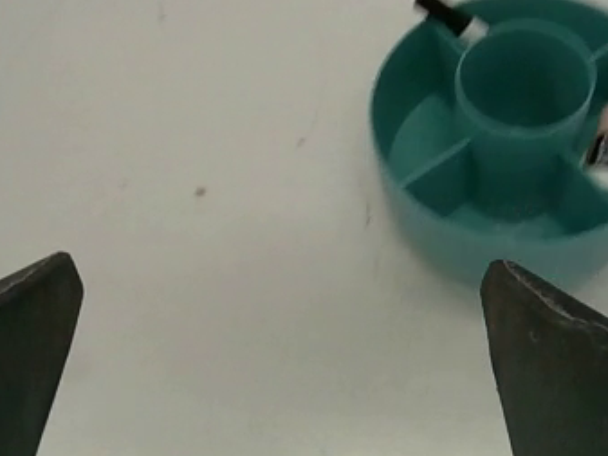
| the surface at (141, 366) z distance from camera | 42.4 cm |
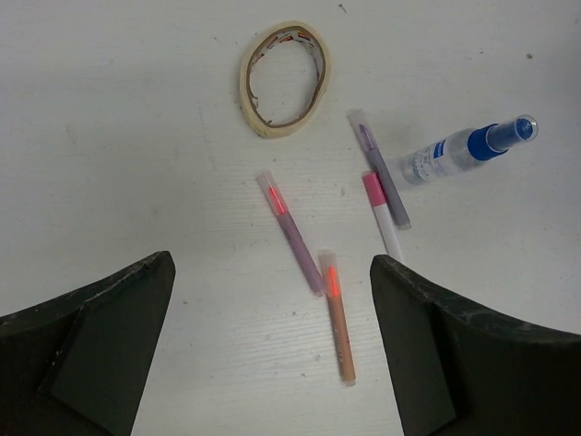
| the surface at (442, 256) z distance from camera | 35.0 cm |
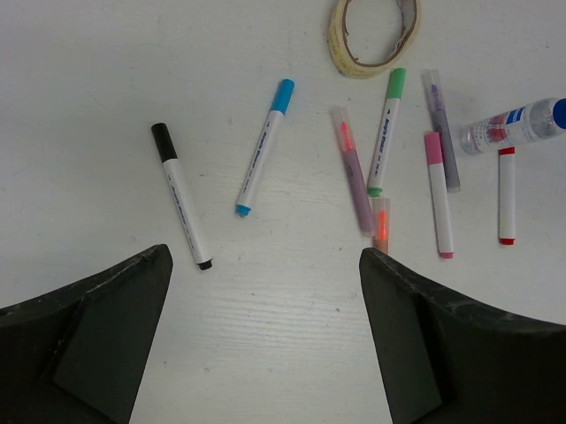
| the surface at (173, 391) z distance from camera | 28.3 cm |
